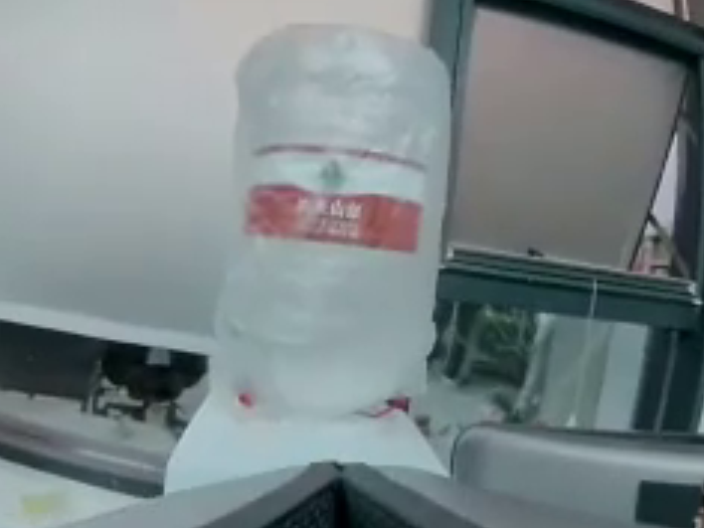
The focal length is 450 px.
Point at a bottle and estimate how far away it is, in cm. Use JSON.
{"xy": [344, 132], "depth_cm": 45.1}
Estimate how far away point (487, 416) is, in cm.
127.8
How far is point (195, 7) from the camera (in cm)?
116.1
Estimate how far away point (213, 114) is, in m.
1.154
